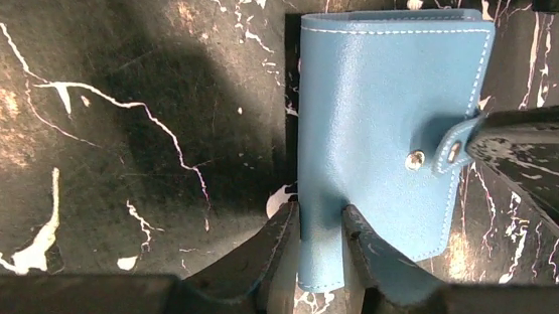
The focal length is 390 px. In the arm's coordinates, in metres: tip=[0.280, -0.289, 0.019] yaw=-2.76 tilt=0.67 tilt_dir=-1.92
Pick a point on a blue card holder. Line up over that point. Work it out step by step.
Blue card holder: at (390, 79)
Going straight down, the gripper lands at: (318, 213)
Error right in the image ≈ 0.020 m
Error up in the image ≈ 0.051 m
Image right, in the arm's axes = (cos(yaw), sin(yaw)) = (cos(-2.76), sin(-2.76)) = (-0.928, -0.372)
Image up, in the arm's axes = (-sin(yaw), cos(yaw)) = (0.372, -0.928)
Move = error right × image right + error up × image up = 0.020 × (-0.928, -0.372) + 0.051 × (0.372, -0.928) = (0.000, -0.055) m
New position = tip + move = (0.280, -0.289) + (0.000, -0.055) = (0.280, -0.344) m
Distance to move = √(0.000² + (-0.055)²) = 0.055 m
Already lined up (within 0.02 m)? 0.055 ≥ 0.02, so no
